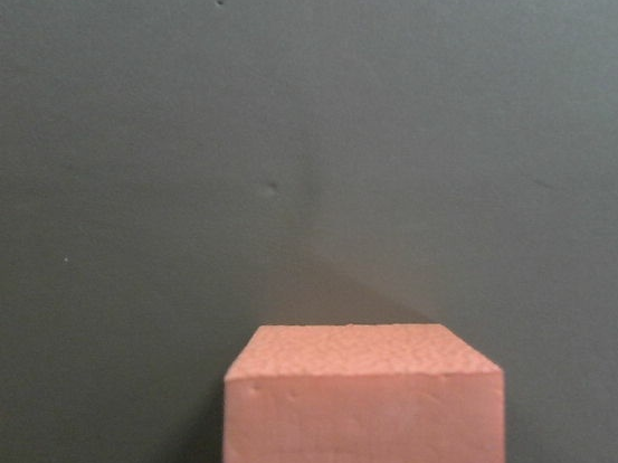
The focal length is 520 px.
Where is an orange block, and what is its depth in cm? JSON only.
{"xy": [363, 403], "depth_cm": 11.5}
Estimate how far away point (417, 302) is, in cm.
17.6
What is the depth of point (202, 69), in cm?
17.5
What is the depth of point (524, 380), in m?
0.177
